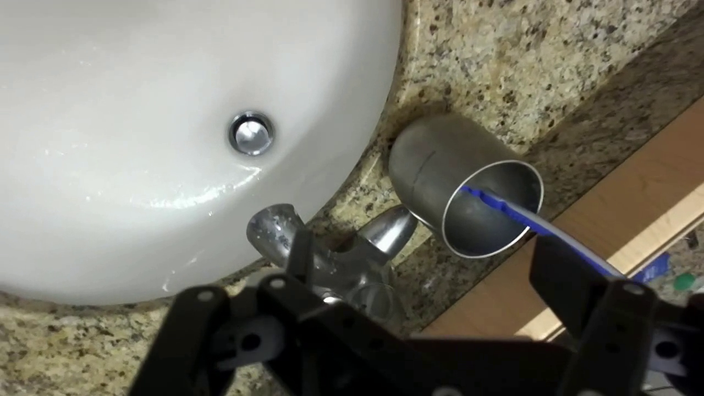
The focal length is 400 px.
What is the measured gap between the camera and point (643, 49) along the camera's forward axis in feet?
1.258

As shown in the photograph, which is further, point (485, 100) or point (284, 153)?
point (284, 153)

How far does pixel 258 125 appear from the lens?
0.457m

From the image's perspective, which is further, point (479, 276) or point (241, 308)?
point (479, 276)

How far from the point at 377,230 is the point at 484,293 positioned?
0.111 m

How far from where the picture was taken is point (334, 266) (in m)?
0.311

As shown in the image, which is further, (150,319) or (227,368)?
(150,319)

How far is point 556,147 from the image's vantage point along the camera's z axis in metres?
0.382

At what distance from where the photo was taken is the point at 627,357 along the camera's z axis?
0.082 m

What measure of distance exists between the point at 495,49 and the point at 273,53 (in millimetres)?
215

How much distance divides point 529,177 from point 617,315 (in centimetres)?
19.9

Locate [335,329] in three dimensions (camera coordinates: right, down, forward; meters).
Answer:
(-0.004, 0.028, 0.088)

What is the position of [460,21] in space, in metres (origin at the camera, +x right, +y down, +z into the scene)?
(0.085, -0.140, 0.317)

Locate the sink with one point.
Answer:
(137, 98)

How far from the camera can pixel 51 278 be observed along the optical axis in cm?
34.3

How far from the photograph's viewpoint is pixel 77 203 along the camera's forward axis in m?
0.331

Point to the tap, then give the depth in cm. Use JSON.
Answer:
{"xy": [275, 228], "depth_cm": 28.1}

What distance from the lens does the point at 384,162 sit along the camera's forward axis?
0.360m

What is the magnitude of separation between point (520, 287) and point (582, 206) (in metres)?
0.085

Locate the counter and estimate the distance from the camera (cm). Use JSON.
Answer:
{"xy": [490, 60], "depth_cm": 34.1}
